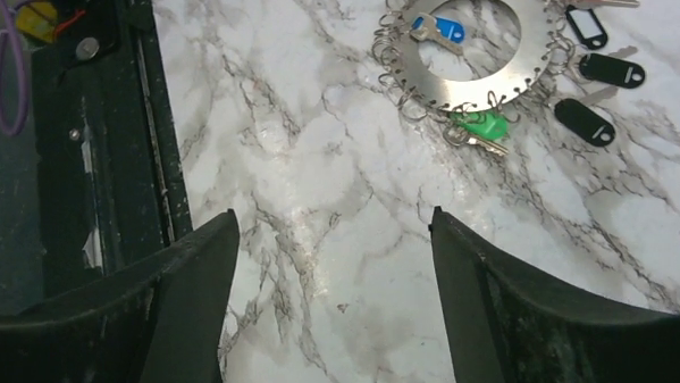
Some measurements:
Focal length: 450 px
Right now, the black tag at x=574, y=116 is 27 centimetres from the gripper tips.
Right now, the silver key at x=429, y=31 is 29 centimetres from the gripper tips.
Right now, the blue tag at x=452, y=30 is 29 centimetres from the gripper tips.
